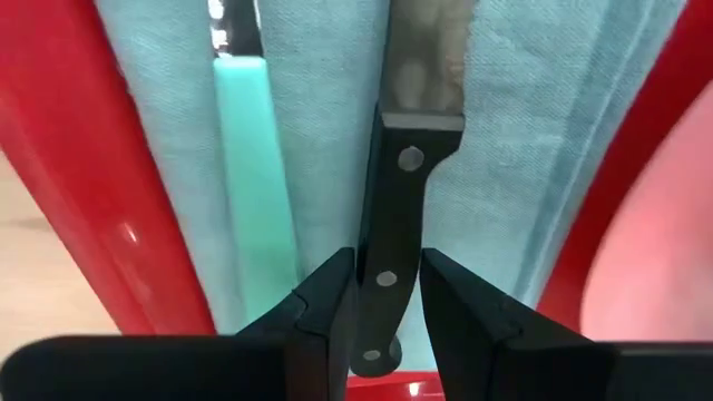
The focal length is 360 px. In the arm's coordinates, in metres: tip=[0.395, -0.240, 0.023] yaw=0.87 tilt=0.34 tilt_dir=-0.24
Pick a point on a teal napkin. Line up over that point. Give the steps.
Teal napkin: pixel (323, 134)
Going straight down, the gripper lands at: (392, 267)
Error right in the picture ≈ -0.018 m
Error up in the picture ≈ 0.041 m
Picture right, in the arm's axes = (cos(yaw), sin(yaw)) = (cos(0.87), sin(0.87)) = (0.645, 0.764)
Picture up, in the arm's axes = (-sin(yaw), cos(yaw)) = (-0.764, 0.645)
Move = error right × picture right + error up × picture up = -0.018 × (0.645, 0.764) + 0.041 × (-0.764, 0.645) = (-0.043, 0.013) m
Target = tip + move = (0.395, -0.240) + (-0.043, 0.013) = (0.352, -0.227) m
Length of the move = √((-0.043)² + 0.013²) = 0.045 m
Lined up to begin with (within 0.02 m)? 0.045 ≥ 0.02, so no
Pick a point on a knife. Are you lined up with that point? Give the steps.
Knife: pixel (392, 234)
Going straight down, the gripper lands at: (392, 267)
Error right in the picture ≈ -0.002 m
Error up in the picture ≈ 0.018 m
Picture right, in the arm's axes = (cos(yaw), sin(yaw)) = (cos(0.87), sin(0.87)) = (0.645, 0.764)
Picture up, in the arm's axes = (-sin(yaw), cos(yaw)) = (-0.764, 0.645)
Move = error right × picture right + error up × picture up = -0.002 × (0.645, 0.764) + 0.018 × (-0.764, 0.645) = (-0.015, 0.010) m
Target = tip + move = (0.395, -0.240) + (-0.015, 0.010) = (0.380, -0.230) m
Length of the move = √((-0.015)² + 0.010²) = 0.018 m
Lined up (within 0.02 m)? 0.018 < 0.02, so yes
